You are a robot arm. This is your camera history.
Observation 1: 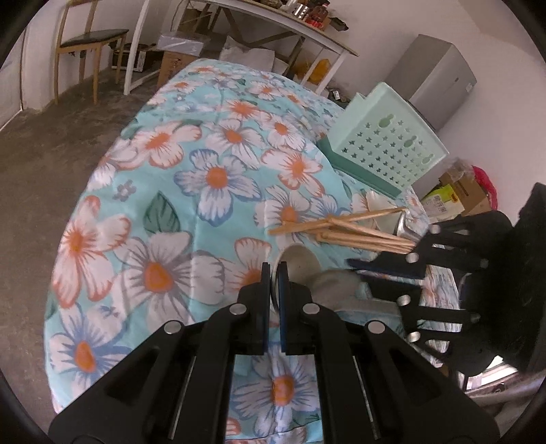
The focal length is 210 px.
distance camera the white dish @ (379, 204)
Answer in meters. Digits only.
0.250
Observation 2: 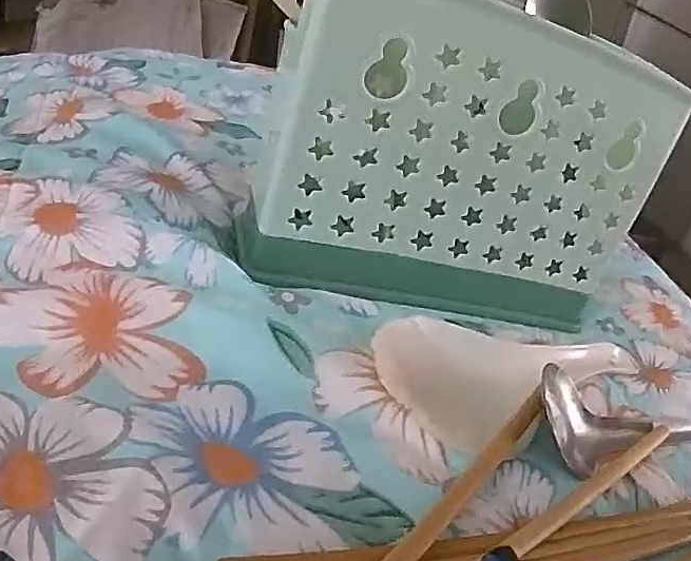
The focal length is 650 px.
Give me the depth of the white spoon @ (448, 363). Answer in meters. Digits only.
0.234
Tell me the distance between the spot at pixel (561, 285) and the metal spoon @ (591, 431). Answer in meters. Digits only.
0.096
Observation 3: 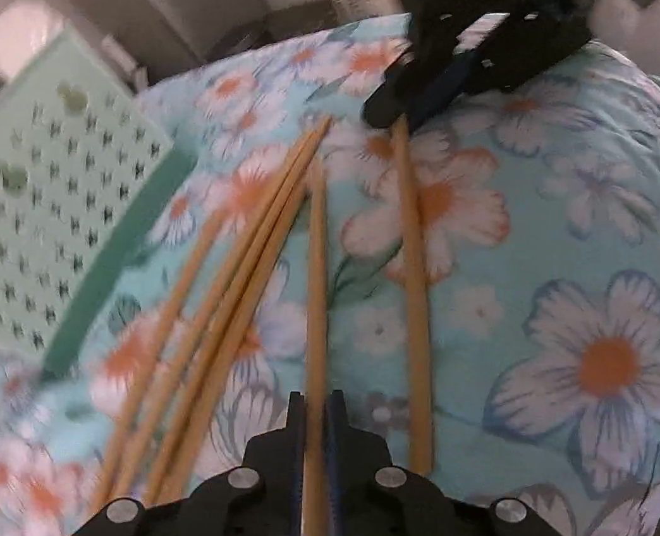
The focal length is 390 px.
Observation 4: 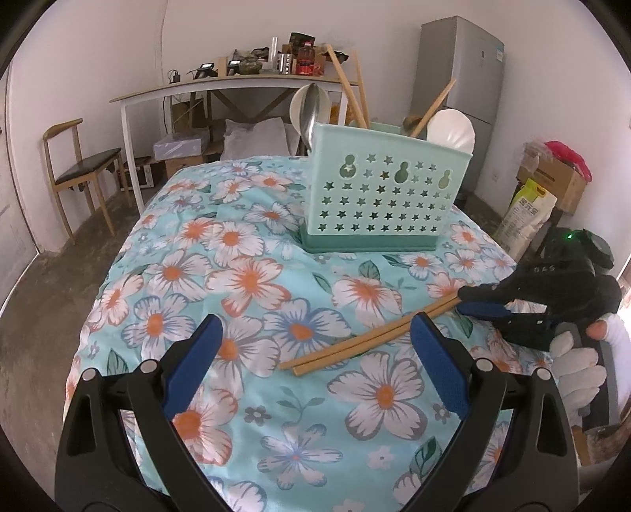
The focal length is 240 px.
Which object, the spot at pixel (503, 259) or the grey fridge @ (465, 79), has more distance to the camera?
grey fridge @ (465, 79)
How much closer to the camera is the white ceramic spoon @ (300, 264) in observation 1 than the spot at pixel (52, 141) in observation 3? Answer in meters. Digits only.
0.037
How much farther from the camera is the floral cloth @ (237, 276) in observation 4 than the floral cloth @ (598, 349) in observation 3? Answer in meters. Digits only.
0.116
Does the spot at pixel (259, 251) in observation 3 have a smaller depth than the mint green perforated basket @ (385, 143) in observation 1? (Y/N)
Y.
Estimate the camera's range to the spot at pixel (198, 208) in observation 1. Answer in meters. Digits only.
0.135
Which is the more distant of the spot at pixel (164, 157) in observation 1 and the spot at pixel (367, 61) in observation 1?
spot at pixel (367, 61) in observation 1
